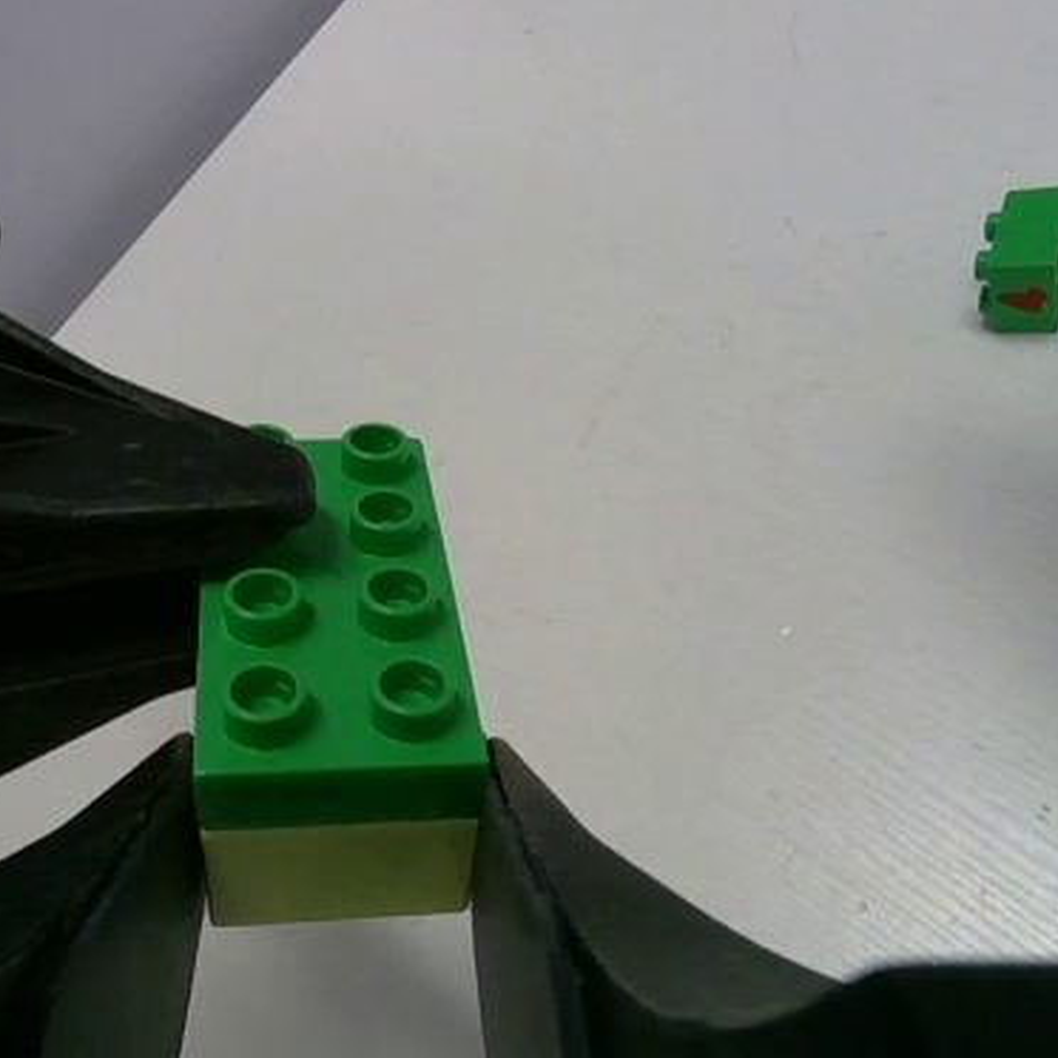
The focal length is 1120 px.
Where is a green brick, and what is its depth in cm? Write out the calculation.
Position in the image: (1028, 263)
Edge pixels: (1026, 191), (1026, 331)
Size in pixels = 331 - 191 = 140 px
Actual size ~ 4.3 cm
Distance = focal length * actual size / size in pixels = 1120 * 4.3 / 140 = 34.4 cm
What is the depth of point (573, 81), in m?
0.538
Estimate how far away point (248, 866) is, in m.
0.128
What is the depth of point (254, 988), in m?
0.389
